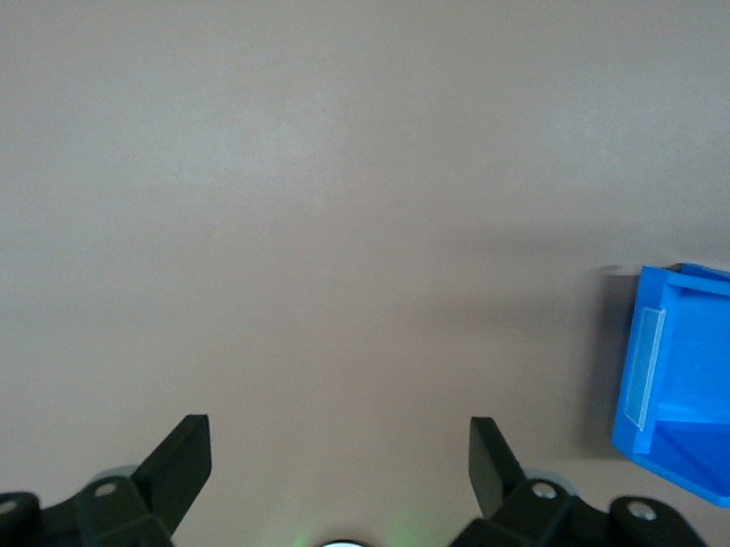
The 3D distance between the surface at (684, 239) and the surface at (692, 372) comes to 18.0 cm.
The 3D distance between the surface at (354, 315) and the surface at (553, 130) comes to 34.6 cm.
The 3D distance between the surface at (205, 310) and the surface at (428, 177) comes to 35.5 cm.
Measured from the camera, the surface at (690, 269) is 55.2 cm away.
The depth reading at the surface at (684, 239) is 55.8 cm.
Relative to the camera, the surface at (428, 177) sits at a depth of 56.3 cm.
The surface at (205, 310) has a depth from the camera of 61.8 cm.
